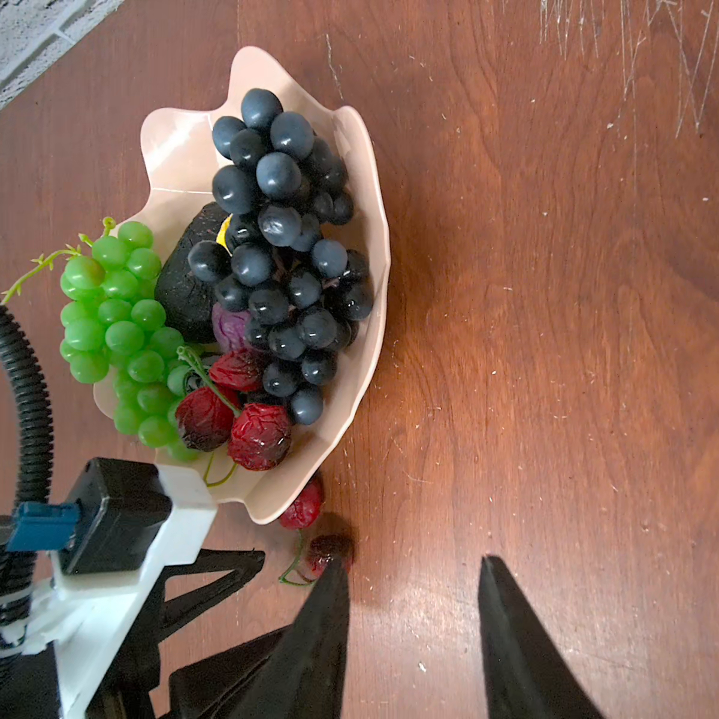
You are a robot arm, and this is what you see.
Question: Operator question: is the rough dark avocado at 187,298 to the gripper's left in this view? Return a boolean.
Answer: true

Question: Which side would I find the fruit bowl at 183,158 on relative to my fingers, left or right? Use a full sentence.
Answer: Compared with the jaws, the fruit bowl at 183,158 is off to the left.

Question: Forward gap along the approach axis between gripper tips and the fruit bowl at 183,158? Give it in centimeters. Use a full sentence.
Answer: The forward distance from the fingertips along the approach axis to the fruit bowl at 183,158 is 24.7 centimeters.

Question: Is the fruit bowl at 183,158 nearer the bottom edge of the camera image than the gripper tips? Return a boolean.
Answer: False.

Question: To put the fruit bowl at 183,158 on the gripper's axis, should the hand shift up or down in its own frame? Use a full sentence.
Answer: In the tool frame, pointing straight at the fruit bowl at 183,158 requires the gripper to move up.

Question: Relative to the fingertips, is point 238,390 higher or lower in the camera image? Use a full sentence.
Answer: In the camera image, point 238,390 appears higher than the fingertips.

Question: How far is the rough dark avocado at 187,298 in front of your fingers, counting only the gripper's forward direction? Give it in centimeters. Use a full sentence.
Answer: The remaining forward travel before the fingers are even with the rough dark avocado at 187,298 is 18.0 centimeters.

